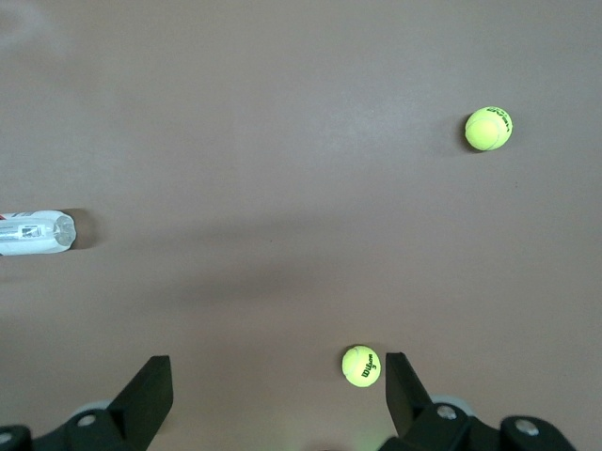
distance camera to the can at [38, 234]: 613 mm
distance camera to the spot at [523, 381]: 677 mm
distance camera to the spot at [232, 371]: 701 mm
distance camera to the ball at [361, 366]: 624 mm
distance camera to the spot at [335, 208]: 636 mm
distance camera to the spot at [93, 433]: 97 mm
